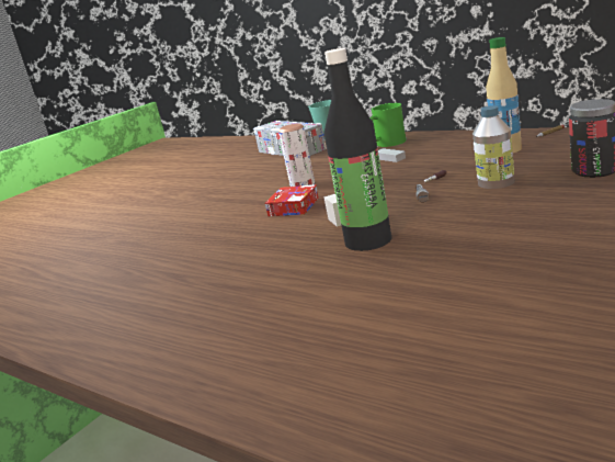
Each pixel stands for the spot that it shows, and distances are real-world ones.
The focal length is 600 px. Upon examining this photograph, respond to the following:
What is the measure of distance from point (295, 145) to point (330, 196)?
0.701 feet

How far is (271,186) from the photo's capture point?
52.67 inches

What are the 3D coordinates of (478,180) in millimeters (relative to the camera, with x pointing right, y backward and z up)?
(312, -1081, 92)

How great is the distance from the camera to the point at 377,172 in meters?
0.893

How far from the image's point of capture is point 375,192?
896 millimetres

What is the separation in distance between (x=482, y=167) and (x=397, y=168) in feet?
0.833

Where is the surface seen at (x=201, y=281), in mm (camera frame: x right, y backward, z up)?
(-164, -941, -77)

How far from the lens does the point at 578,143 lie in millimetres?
1005

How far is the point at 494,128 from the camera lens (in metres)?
1.022

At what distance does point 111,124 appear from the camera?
1.964m

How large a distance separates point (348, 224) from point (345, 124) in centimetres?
15.7

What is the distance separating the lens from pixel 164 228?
1208 mm

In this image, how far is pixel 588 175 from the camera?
1013 mm

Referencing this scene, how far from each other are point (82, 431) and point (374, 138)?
1.561m

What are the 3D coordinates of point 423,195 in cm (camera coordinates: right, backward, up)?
(20.8, -106.5, 6.3)

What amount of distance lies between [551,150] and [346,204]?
20.88 inches

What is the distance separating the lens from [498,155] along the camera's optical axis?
1.032 metres

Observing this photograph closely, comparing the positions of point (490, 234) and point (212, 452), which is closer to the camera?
point (212, 452)

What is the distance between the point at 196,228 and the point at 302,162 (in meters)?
0.255
